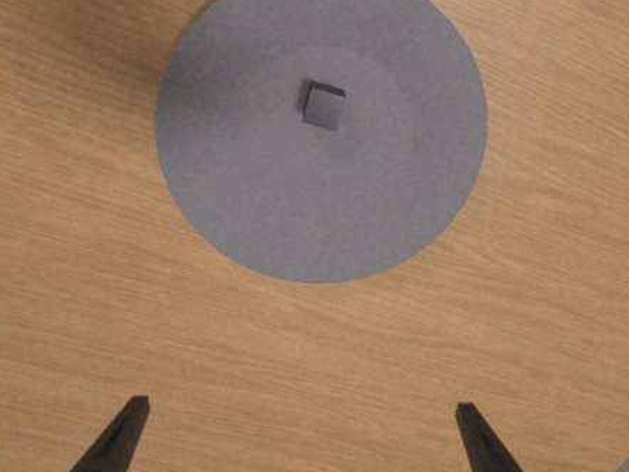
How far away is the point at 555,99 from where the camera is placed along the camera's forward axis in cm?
34.9

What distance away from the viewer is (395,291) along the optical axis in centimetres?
44.1

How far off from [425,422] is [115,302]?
360 millimetres

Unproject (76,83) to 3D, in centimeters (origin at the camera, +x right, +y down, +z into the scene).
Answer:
(-17.8, -11.5, 33.6)

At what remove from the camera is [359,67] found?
330 mm

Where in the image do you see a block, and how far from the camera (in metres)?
[323, 106], 0.319 metres

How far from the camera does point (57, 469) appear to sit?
1.843 ft

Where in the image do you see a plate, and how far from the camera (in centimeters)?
(308, 173), 37.3 centimeters

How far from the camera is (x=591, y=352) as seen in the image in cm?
48.8

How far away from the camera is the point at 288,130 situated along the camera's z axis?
1.160 feet

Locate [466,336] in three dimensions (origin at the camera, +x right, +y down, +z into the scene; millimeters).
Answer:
(155, 100, 472)

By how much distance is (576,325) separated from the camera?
0.468m

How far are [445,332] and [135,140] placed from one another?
342 millimetres

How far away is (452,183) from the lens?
0.366m
